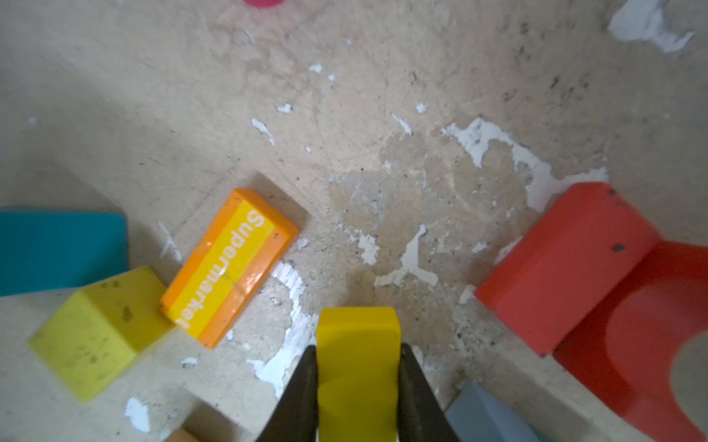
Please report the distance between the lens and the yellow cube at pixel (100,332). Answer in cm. around 8.6 cm
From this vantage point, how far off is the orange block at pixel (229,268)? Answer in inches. around 3.8 in
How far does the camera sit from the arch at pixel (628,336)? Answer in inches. around 3.8 in
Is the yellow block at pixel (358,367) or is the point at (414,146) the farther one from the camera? the point at (414,146)
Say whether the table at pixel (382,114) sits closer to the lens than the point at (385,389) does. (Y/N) N
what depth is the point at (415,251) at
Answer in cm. around 10.8 cm
